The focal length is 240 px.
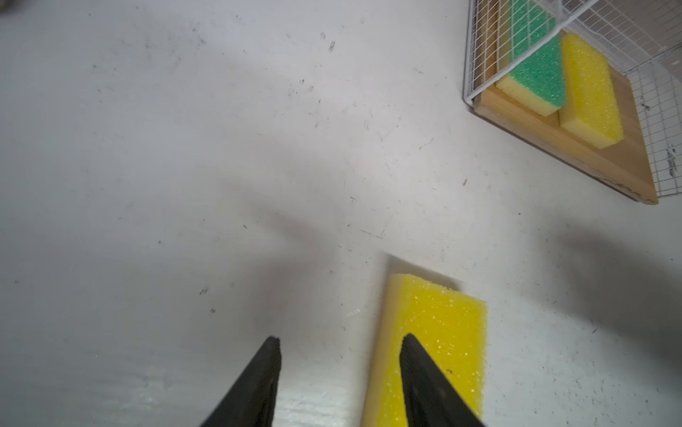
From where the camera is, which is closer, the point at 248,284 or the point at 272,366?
the point at 272,366

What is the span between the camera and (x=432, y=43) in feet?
0.79

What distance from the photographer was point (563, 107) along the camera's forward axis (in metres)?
0.26

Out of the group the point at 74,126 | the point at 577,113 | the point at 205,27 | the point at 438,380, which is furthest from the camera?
the point at 577,113

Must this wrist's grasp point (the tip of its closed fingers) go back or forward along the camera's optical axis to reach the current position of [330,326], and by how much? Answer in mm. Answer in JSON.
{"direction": "forward", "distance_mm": 56}

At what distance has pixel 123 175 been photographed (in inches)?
5.18

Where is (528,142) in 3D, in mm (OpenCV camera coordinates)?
(205, -67, 260)

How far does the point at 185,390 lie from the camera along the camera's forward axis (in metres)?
0.12

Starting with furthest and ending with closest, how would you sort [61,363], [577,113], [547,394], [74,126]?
1. [577,113]
2. [547,394]
3. [74,126]
4. [61,363]

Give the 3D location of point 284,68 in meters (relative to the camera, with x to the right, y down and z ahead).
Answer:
(-0.041, -0.098, 0.179)

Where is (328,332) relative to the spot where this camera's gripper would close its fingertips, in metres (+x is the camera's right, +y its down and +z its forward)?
(-0.006, 0.021, 0.055)

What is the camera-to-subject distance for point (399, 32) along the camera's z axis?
0.751ft

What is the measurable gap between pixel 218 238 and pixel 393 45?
21.6 centimetres

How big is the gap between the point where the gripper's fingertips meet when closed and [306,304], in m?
0.06

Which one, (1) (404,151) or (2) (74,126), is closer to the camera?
(2) (74,126)

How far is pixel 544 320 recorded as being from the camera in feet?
0.70

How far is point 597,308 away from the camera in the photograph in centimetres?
24.0

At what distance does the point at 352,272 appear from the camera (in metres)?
0.16

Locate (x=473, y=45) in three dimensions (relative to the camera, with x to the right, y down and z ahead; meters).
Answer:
(0.143, -0.162, 0.256)

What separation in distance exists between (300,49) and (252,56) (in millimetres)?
38

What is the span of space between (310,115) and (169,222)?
0.11m

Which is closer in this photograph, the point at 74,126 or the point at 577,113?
the point at 74,126

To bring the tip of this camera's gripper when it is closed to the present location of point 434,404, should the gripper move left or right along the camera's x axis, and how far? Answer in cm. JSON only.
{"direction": "right", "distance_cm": 2.6}

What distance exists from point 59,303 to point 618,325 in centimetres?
44.5

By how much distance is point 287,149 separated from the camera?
0.17 meters

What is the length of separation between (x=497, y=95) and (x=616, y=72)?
0.29 meters

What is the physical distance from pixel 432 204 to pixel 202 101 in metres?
0.18
